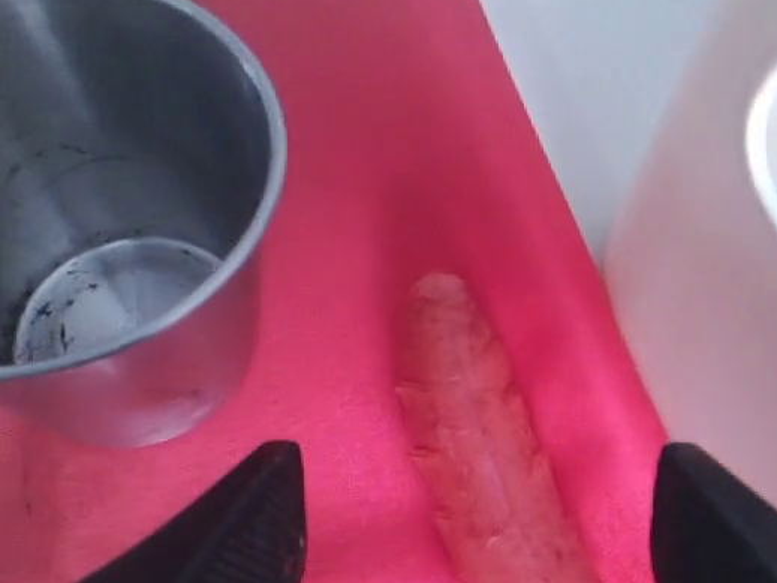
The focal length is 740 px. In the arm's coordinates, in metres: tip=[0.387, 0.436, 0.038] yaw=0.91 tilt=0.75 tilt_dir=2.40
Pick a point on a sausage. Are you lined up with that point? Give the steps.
Sausage: pixel (494, 529)
Going straight down, the gripper lands at: (461, 523)
Error right in the image ~ 0.008 m
Error up in the image ~ -0.002 m
Image right, in the arm's axes = (cos(yaw), sin(yaw)) = (cos(0.91), sin(0.91)) = (0.614, 0.790)
Image up, in the arm's axes = (-sin(yaw), cos(yaw)) = (-0.790, 0.614)
Move = error right * image right + error up * image up = 0.008 * (0.614, 0.790) + (-0.002) * (-0.790, 0.614) = (0.006, 0.005) m
Goal = tip + move = (0.387, 0.436) + (0.006, 0.005) = (0.393, 0.441) m
Distance to move = sqrt(0.006**2 + 0.005**2) = 0.008 m
Lined up (within 0.02 m)? 0.008 < 0.02, so yes
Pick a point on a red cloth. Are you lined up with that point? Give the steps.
Red cloth: pixel (376, 140)
Going straight down, the gripper lands at: (461, 523)
Error right in the image ~ -0.025 m
Error up in the image ~ 0.107 m
Image right, in the arm's axes = (cos(yaw), sin(yaw)) = (cos(0.91), sin(0.91)) = (0.614, 0.790)
Image up, in the arm's axes = (-sin(yaw), cos(yaw)) = (-0.790, 0.614)
Move = error right * image right + error up * image up = -0.025 * (0.614, 0.790) + 0.107 * (-0.790, 0.614) = (-0.100, 0.046) m
Goal = tip + move = (0.387, 0.436) + (-0.100, 0.046) = (0.287, 0.482) m
Distance to move = sqrt((-0.100)**2 + 0.046**2) = 0.110 m
Lined up (within 0.02 m)? 0.110 >= 0.02, so no
